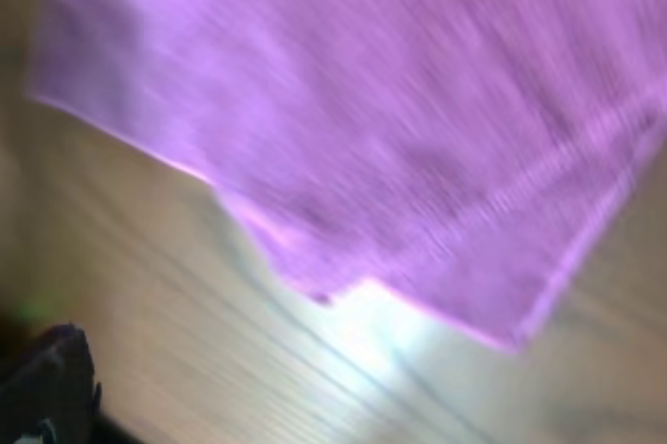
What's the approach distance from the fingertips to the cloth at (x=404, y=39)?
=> approximately 17.7 cm
